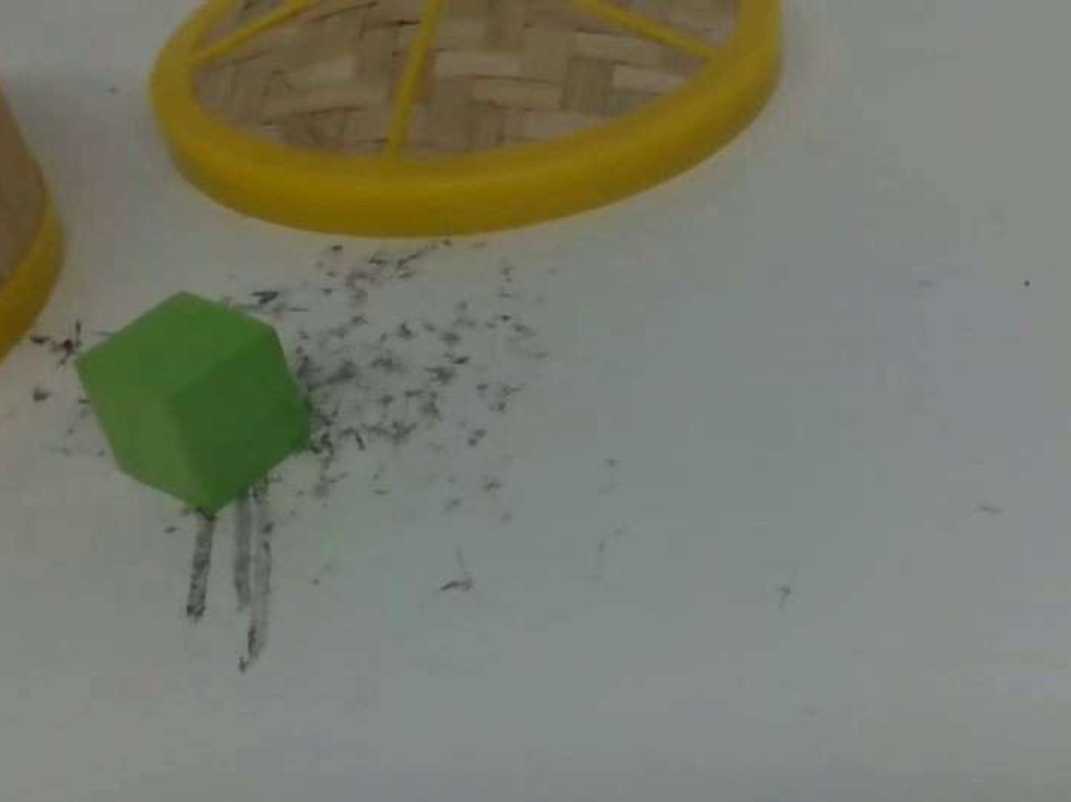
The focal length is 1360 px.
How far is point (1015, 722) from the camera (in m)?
0.260
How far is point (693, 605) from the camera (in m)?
0.290
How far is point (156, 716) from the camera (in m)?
0.281
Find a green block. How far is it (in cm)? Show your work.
Location: (198, 401)
Edge pixels: (142, 315), (252, 483)
Apparent size = √((252 - 142)² + (483 - 315)²) = 201 px
True size ≈ 4.7 cm
Distance = focal length · true size / apparent size = 1360 · 4.7 / 201 = 31.8 cm
